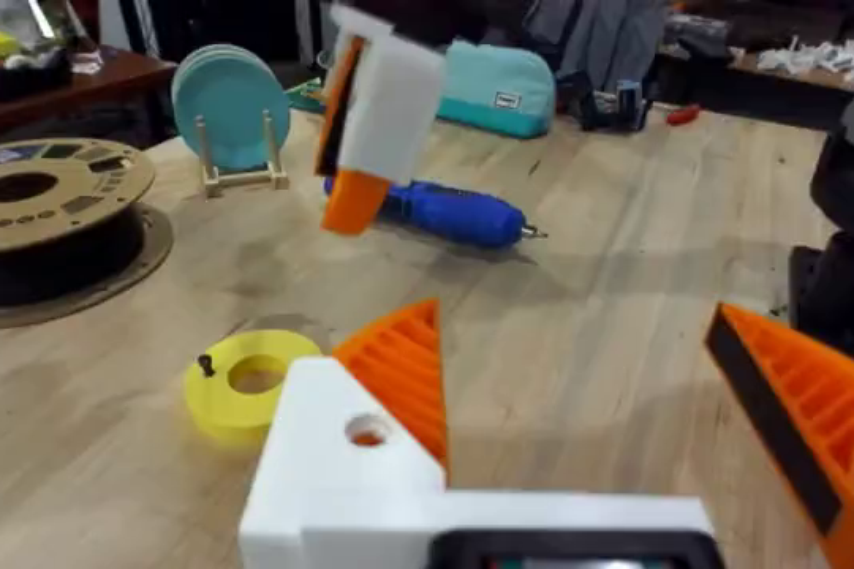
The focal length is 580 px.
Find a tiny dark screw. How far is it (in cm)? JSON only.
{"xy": [204, 367], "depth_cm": 36.4}
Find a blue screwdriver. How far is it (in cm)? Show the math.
Location: (446, 212)
Edge pixels: (452, 240), (463, 189)
Size in pixels = √((463 - 452)² + (240 - 189)²) = 52 px
Real size ≈ 4.8 cm
Distance = focal length · real size / size in pixels = 580 · 4.8 / 52 = 53.5 cm
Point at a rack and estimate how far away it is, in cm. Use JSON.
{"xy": [212, 184], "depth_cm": 59.6}
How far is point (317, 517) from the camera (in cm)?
10.6
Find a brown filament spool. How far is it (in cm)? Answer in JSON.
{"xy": [27, 199], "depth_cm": 44.0}
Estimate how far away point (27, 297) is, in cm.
43.6
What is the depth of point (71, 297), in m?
0.445
